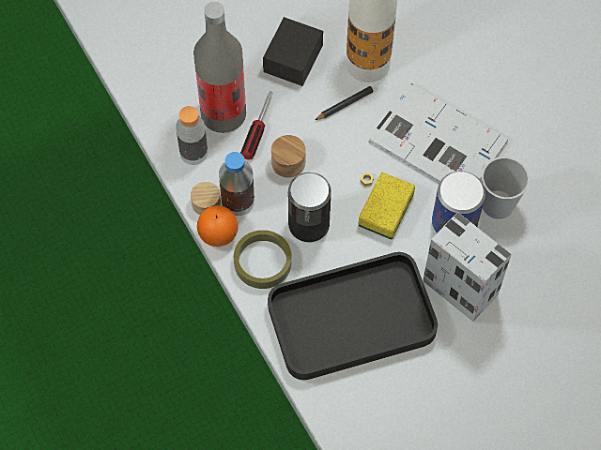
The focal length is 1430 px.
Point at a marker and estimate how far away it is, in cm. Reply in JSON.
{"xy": [345, 103], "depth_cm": 237.1}
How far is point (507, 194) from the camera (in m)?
2.31
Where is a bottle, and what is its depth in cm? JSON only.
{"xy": [237, 184], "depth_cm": 220.1}
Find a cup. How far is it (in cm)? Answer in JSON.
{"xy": [503, 186], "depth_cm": 229.5}
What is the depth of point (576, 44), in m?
2.44
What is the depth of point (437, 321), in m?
2.18
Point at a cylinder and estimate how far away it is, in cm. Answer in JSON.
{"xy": [288, 156], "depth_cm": 229.1}
